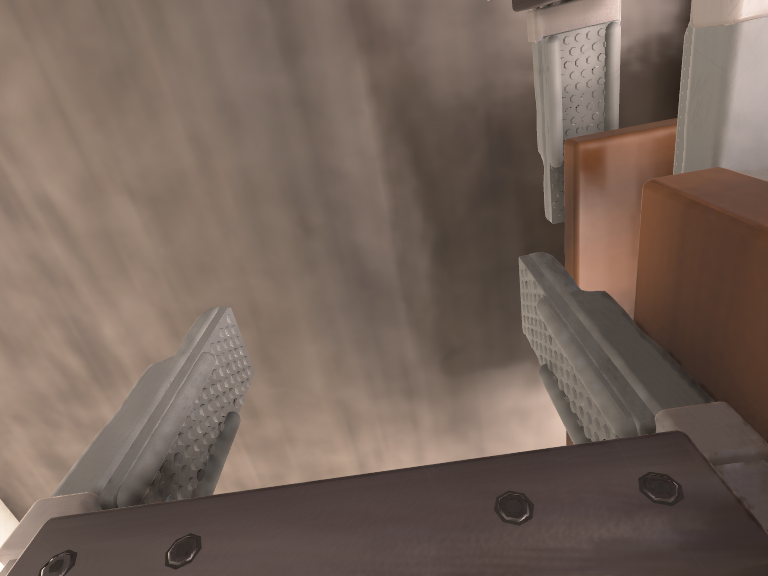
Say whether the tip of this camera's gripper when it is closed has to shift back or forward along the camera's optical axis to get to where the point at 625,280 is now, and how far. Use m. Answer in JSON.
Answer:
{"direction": "forward", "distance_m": 0.022}

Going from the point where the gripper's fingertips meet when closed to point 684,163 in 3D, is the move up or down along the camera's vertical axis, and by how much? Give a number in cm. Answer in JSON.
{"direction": "up", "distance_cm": 3.7}

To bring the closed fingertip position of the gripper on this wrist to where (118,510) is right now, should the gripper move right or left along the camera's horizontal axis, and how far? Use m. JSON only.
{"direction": "left", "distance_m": 0.038}

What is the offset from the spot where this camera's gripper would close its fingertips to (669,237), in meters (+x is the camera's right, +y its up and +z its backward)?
(0.054, 0.019, 0.069)

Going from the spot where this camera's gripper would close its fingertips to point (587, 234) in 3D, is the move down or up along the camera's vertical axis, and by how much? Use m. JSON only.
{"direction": "up", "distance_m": 0.030}

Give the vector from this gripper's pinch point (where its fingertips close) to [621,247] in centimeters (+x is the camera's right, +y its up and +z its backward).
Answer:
(9.0, 2.5, -1.6)

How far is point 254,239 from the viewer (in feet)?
1.146

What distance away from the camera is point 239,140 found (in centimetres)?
31.7

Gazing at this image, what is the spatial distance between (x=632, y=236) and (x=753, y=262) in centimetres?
11.2

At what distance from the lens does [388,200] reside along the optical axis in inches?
13.26

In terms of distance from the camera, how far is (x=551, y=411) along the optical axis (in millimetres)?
428

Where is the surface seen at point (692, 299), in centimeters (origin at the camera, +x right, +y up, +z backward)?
(5.4, -0.2, -8.0)

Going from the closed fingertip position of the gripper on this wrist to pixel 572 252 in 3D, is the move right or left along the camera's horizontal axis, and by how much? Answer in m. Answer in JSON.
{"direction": "right", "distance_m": 0.073}

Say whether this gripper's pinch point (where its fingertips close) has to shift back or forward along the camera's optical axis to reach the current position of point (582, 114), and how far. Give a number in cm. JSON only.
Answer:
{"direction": "forward", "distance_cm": 2.8}

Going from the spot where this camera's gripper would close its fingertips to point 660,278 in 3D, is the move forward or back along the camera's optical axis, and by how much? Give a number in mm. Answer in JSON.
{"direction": "back", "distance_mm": 64}

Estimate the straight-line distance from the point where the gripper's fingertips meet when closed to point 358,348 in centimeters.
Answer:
24.6

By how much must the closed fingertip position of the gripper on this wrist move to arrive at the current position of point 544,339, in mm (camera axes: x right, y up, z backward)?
(46, -4, 27)

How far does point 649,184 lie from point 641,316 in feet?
0.095

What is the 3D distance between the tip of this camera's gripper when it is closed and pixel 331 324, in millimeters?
235
